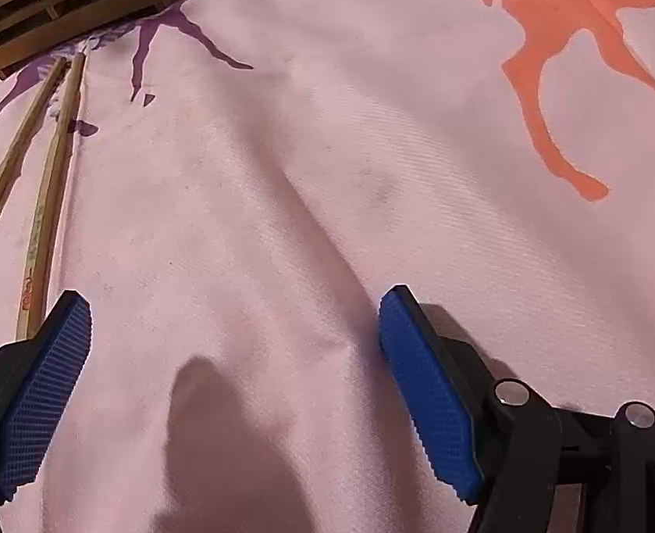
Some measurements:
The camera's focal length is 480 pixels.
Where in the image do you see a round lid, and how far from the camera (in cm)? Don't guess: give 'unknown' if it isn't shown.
unknown
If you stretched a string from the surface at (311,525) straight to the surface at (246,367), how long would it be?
4.6 cm
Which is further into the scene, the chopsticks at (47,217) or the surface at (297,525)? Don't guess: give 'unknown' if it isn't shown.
the chopsticks at (47,217)
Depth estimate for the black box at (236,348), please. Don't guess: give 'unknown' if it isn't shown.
unknown
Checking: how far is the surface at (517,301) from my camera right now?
12.0 cm
